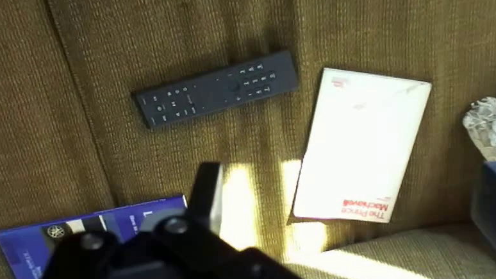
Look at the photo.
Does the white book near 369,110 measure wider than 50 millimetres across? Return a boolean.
True

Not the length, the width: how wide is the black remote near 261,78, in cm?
About 4.3 centimetres.

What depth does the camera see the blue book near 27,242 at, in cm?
About 56.3 centimetres.

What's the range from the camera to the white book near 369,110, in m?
About 0.532 metres.

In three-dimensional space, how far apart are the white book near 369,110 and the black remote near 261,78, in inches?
About 5.2 inches.

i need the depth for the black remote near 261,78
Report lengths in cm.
About 49.1 centimetres.

